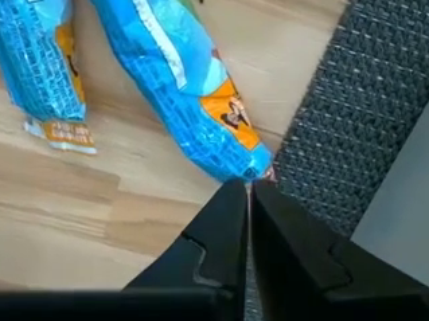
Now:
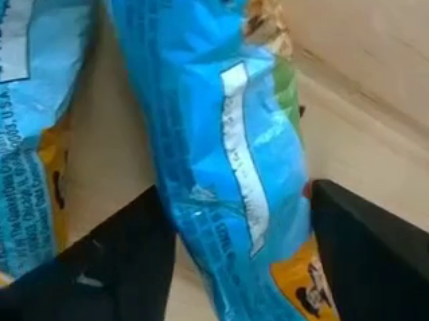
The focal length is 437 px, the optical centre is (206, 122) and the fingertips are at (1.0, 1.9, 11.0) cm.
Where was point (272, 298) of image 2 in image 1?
[202, 117]
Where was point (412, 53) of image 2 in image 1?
out of view
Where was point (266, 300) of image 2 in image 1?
[198, 117]
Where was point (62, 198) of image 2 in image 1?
[76, 70]
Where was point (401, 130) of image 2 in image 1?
out of view
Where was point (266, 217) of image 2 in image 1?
[179, 61]
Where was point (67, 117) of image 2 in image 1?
[72, 27]
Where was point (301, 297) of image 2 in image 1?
[224, 118]
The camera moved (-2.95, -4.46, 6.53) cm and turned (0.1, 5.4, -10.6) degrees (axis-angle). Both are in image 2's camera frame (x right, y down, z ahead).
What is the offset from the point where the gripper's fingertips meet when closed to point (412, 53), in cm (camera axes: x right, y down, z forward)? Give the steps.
Same point in image 1: out of view, so can't triangulate
Depth by eye ≈ 9.1 cm
Right of the camera = (x - centre x) × depth / focal length = (412 - 206) × 9.1 / 437 = 4.3 cm
Down from the camera = (y - centre y) × depth / focal length = (53 - 122) × 9.1 / 437 = -1.4 cm
Offset = (right, down, depth) - fingertips = (4.3, -1.4, 9.1) - (1.0, 1.9, 11.0) = (3.3, -3.3, -1.9) cm
Would closing now pinch that exact spot? no
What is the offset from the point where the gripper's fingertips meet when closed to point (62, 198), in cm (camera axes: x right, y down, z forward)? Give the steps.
Same point in image 1: (76, 70)
Lens distortion: small
Without the rotation = (76, 70) rotated by (-0.1, -5.4, 10.6) degrees = (42, 41)
Shift in y = 41 - 198 = -157 px
Pixels from centre = 41 - 122 = -81 px
Depth = (focal length × move down - pixels from centre × move ahead) / shift = (437 × (-4.46) - (-81) × 6.53) / (-157) = (-1949.02 - (-528.93)) / (-157) = -1420.09 / (-157) = 9.0 cm
Right of the camera = (x - centre x) × depth / focal length = (62 - 206) × 9.0 / 437 = -3.0 cm
Down from the camera = (y - centre y) × depth / focal length = (198 - 122) × 9.0 / 437 = 1.6 cm
Offset = (right, down, depth) - fingertips = (-3.0, 1.6, 9.0) - (1.0, 1.9, 11.0) = (-4.0, -0.3, -2.0) cm
Would closing now pinch that exact spot? maybe
